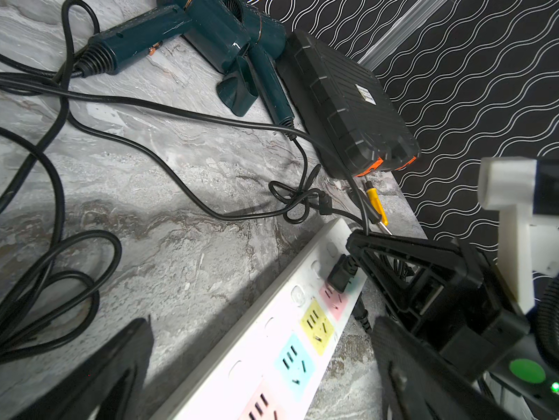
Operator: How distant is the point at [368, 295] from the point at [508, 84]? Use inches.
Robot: 21.3
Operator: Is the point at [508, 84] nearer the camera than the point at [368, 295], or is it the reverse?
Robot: point at [368, 295]
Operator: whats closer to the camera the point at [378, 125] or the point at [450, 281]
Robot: point at [450, 281]
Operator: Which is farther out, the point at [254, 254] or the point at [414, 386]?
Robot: point at [254, 254]
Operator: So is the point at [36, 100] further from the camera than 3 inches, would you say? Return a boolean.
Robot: True
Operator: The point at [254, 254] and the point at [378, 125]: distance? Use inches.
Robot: 14.7
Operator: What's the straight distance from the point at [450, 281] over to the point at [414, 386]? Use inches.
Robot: 5.7
